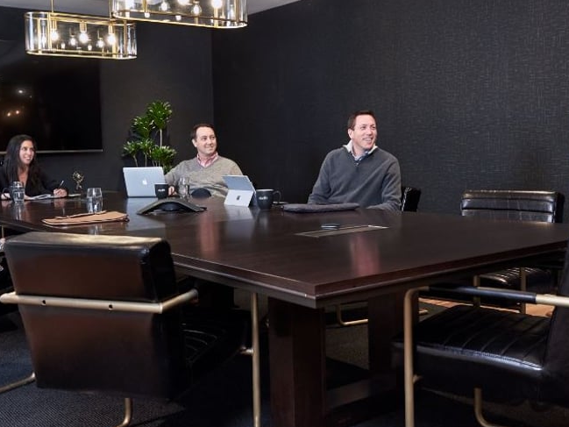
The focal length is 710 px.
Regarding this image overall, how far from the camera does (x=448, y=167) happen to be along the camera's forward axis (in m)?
5.36

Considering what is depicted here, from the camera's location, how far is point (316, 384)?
248 centimetres

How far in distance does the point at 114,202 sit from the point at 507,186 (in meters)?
2.66

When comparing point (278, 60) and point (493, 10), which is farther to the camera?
point (278, 60)

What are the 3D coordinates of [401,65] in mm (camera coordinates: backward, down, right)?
(-5670, -1204, 954)

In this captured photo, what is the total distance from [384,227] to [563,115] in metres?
2.33

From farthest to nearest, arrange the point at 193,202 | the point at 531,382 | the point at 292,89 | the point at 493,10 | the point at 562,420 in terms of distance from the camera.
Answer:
the point at 292,89
the point at 493,10
the point at 193,202
the point at 562,420
the point at 531,382

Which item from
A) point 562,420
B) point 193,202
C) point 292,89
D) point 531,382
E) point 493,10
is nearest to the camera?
point 531,382

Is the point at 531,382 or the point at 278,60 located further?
the point at 278,60

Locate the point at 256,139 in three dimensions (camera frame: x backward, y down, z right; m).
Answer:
(-7.51, -0.78, -0.29)

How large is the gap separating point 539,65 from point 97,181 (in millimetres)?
4743

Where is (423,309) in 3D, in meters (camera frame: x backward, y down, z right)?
(-4.50, 0.61, 0.89)

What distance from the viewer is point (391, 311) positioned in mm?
2898

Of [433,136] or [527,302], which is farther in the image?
[433,136]

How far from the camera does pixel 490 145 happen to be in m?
5.00

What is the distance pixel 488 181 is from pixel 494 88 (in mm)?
660

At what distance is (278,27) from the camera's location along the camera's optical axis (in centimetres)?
704

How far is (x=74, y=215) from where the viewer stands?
368 centimetres

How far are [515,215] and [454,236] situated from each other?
104cm

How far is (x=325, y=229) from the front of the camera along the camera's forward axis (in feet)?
9.18

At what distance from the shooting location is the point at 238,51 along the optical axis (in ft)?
25.1

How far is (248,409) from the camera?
9.56 feet

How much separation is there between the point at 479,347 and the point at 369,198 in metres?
2.23
